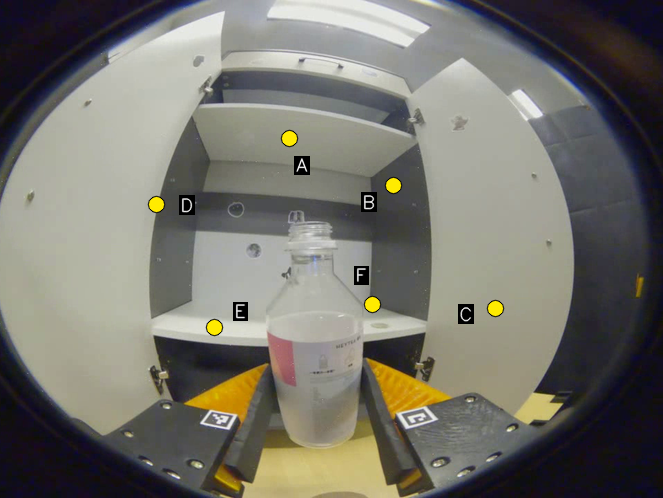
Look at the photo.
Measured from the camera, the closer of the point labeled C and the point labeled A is the point labeled C.
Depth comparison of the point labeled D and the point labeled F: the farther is the point labeled F.
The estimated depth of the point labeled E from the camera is 0.299 m.
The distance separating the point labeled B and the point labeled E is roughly 0.550 m.
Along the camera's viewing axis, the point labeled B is 0.554 m out.
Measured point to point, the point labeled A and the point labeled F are 0.546 m apart.
